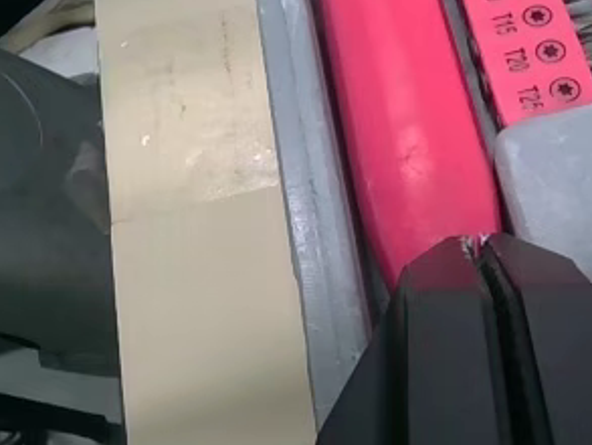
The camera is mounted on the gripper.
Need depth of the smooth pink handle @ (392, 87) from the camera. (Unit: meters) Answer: About 0.125 m.
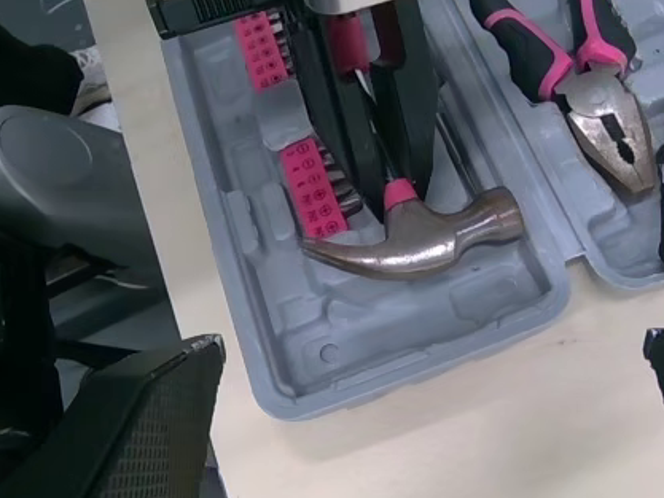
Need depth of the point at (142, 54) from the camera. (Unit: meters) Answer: About 0.331 m.
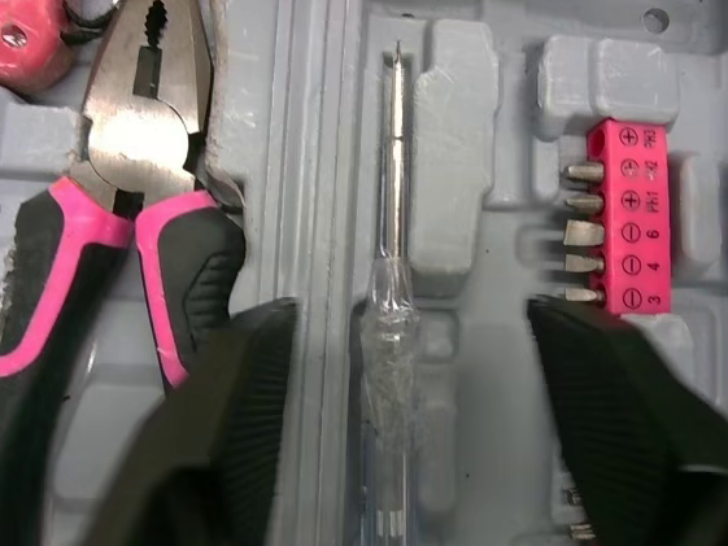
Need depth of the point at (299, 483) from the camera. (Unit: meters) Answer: About 0.110 m.
